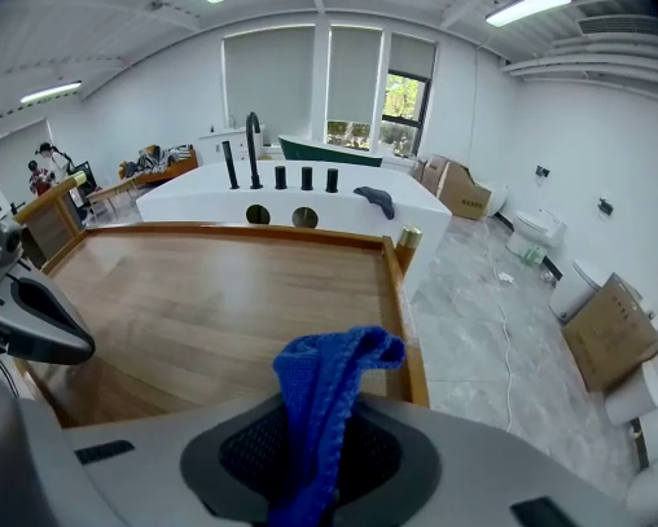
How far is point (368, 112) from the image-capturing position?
9.621 ft

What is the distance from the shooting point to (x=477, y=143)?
9.022 ft

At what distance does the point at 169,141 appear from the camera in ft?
9.421

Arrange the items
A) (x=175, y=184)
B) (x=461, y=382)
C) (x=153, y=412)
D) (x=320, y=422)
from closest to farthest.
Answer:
1. (x=320, y=422)
2. (x=153, y=412)
3. (x=461, y=382)
4. (x=175, y=184)

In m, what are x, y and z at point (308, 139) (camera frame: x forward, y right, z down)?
(3.216, -0.323, -2.179)

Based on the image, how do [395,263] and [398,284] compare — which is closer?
[398,284]

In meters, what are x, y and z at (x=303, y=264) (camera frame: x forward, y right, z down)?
(0.219, -0.028, 0.001)

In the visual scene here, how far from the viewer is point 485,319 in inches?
40.94

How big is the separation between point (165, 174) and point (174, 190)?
123.62 inches

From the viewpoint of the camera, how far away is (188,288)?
18.0 cm

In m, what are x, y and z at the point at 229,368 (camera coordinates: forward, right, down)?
(0.121, -0.073, 0.075)

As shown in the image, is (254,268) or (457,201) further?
(457,201)

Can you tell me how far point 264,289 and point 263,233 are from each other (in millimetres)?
100

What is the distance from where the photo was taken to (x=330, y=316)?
166mm

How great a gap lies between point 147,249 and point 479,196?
3237mm

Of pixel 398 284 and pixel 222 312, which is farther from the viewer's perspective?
pixel 398 284

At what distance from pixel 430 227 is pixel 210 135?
3.484 m

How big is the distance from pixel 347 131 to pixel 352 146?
0.283 m

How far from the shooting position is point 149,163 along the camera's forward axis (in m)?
2.700

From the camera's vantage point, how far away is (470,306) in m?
1.121

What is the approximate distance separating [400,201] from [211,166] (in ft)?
4.170

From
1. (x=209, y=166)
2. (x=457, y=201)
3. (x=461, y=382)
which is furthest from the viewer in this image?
(x=457, y=201)

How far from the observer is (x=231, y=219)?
809 millimetres
